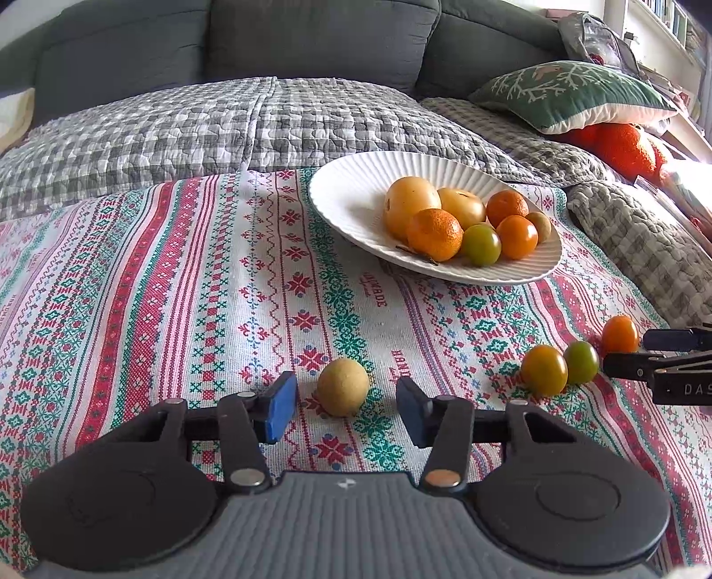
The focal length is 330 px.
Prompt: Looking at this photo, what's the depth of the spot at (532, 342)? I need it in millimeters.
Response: 201 millimeters or so.

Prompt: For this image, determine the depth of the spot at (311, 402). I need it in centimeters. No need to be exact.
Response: About 16 centimeters from the camera.

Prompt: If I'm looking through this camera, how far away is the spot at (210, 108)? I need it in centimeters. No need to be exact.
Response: It's about 34 centimeters away.

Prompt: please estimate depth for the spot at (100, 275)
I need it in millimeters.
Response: 204 millimeters from the camera.

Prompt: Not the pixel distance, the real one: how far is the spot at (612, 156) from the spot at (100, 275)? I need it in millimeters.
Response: Roughly 767 millimeters in a straight line.

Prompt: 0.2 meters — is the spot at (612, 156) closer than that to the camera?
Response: nope

